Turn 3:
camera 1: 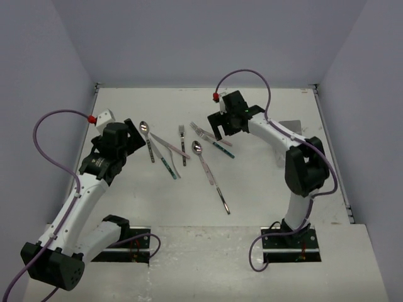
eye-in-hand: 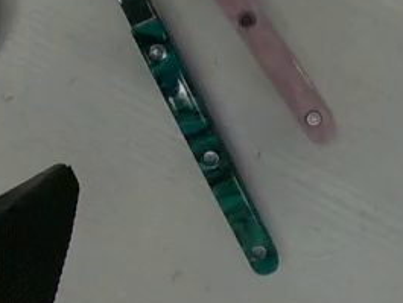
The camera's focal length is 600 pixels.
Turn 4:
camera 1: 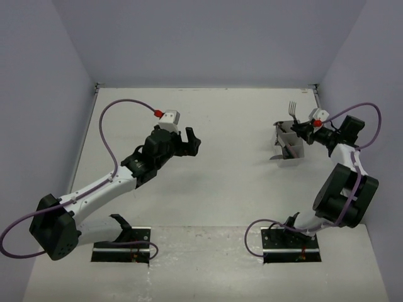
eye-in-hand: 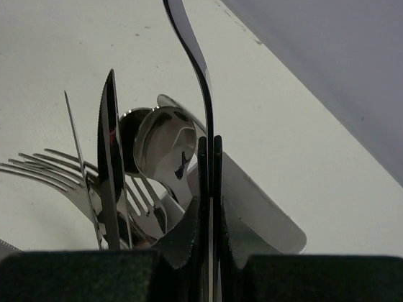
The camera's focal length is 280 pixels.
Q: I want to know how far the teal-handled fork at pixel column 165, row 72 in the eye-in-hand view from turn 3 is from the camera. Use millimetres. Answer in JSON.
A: {"estimate_mm": 227}
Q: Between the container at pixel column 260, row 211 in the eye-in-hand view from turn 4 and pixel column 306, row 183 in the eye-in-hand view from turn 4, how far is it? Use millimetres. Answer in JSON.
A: {"estimate_mm": 203}
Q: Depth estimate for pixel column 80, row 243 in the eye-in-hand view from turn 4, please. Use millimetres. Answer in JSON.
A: {"estimate_mm": 275}
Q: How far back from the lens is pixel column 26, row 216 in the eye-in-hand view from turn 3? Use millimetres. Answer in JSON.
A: {"estimate_mm": 121}
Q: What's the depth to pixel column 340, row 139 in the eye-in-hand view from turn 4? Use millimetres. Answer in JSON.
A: {"estimate_mm": 444}
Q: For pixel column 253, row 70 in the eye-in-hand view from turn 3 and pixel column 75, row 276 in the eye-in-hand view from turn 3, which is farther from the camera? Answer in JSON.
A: {"estimate": "pixel column 75, row 276 in the eye-in-hand view from turn 3"}
